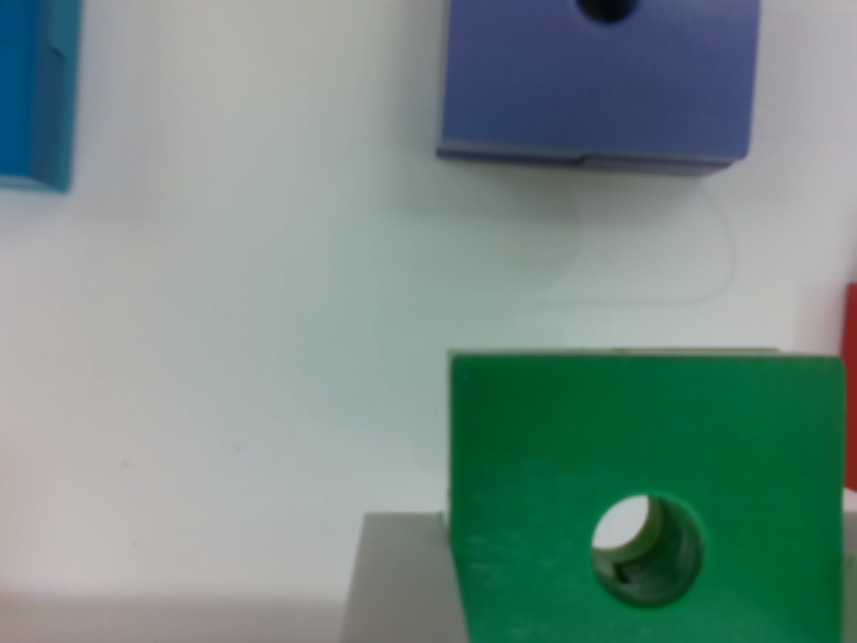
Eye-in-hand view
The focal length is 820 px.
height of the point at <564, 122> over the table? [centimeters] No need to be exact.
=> It's 3 centimeters up.
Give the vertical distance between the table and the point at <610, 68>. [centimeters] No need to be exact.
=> Its height is 3 centimeters.
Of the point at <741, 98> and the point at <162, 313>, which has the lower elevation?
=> It's the point at <162, 313>.
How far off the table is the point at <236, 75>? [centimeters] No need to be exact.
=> Its height is 0 centimeters.
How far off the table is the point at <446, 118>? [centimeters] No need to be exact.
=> It's 3 centimeters up.
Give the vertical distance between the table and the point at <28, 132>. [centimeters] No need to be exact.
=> Its height is 3 centimeters.
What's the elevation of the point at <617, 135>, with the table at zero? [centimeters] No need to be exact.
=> It's 3 centimeters up.
